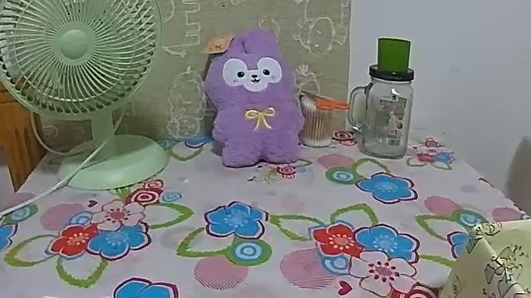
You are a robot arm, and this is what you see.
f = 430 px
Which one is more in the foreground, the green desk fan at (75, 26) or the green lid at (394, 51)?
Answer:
the green desk fan
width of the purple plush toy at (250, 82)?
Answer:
12.3 centimeters
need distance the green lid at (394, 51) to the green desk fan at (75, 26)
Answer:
44.8 centimeters
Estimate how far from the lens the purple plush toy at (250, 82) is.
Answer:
63.2 centimeters
